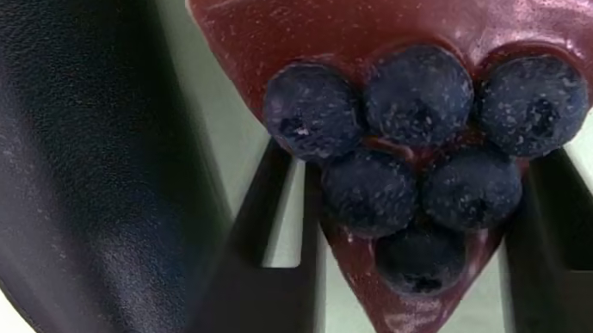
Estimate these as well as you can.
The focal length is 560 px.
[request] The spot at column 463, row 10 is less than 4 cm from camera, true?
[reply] no
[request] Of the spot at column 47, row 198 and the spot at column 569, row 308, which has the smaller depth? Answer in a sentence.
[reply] The spot at column 569, row 308 is in front.
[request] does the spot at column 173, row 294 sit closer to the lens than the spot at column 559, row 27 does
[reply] no
